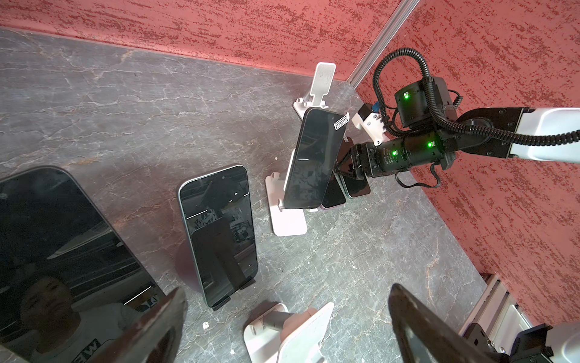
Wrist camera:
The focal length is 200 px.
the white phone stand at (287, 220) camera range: 36.0 centimetres
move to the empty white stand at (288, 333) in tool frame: Right: 0.1 centimetres, down: 10.2 centimetres, forward: 3.9 centimetres
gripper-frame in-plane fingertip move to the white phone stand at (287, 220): Left: 0.1 centimetres, down: 13.4 centimetres
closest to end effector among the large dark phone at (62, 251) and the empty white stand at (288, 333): The empty white stand
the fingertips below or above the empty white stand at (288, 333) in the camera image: Above
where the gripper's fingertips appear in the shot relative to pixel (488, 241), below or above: Below
